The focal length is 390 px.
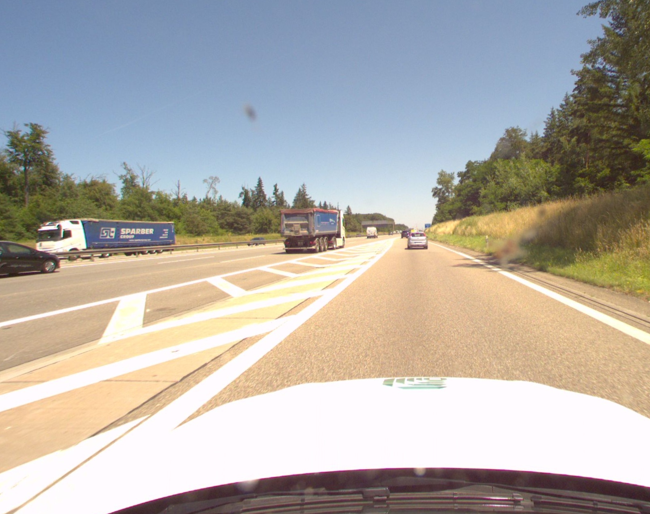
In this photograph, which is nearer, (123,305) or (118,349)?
(118,349)

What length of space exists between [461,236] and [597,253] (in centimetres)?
3175

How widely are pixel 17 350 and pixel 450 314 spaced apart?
6.39m

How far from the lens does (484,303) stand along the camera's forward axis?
7700 mm

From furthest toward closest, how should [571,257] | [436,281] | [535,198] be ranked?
[535,198] > [571,257] > [436,281]

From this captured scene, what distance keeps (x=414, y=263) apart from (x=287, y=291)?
30.2ft

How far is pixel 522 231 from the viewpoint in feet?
70.6

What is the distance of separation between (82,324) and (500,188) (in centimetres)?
5499

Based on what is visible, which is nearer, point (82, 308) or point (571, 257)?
point (82, 308)

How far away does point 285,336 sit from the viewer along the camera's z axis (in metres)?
6.22

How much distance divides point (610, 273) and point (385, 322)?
728cm

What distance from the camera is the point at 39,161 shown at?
8896cm

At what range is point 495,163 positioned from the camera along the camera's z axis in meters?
64.3

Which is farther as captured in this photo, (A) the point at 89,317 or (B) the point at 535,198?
(B) the point at 535,198

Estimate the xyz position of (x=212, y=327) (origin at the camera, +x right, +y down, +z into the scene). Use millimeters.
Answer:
(-1728, 1119, 7084)

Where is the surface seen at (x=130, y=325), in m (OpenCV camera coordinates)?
(-3.25, 1.14, 7.89)

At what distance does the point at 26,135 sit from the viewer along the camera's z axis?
3553 inches

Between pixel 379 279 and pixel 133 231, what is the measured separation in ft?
148

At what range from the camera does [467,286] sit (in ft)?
33.6

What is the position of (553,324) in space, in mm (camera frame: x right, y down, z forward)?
(3577, 1071, 5657)

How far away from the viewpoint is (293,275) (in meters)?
15.1

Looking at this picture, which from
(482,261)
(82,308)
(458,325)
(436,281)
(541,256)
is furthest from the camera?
(482,261)

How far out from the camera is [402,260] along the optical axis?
20.5 meters
